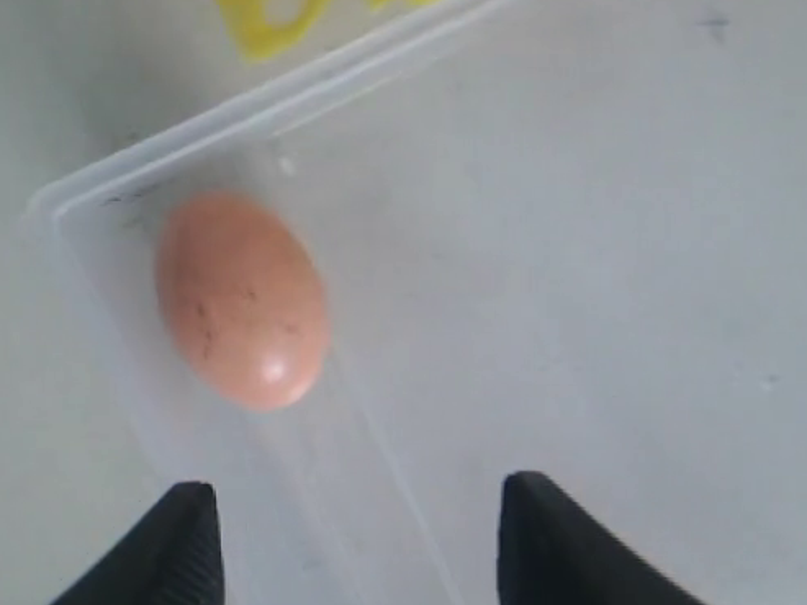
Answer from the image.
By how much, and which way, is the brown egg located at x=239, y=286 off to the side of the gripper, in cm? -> Looks like 2.6 centimeters to the left.
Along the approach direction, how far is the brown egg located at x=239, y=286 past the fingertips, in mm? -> Looks like 79 millimeters.
